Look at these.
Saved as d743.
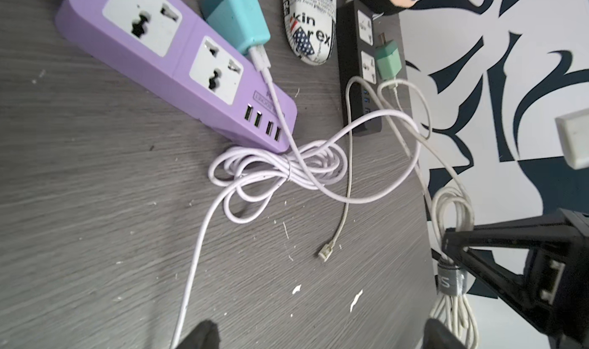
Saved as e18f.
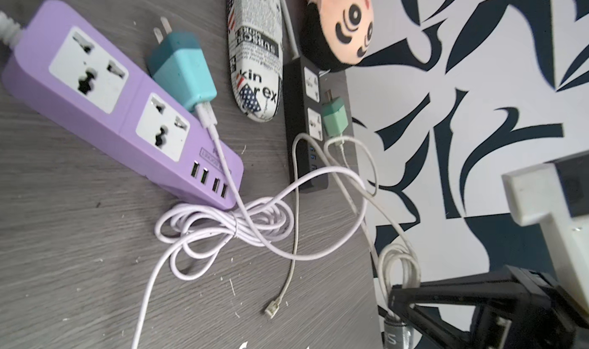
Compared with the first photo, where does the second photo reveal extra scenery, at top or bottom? top
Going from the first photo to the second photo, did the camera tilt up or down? up
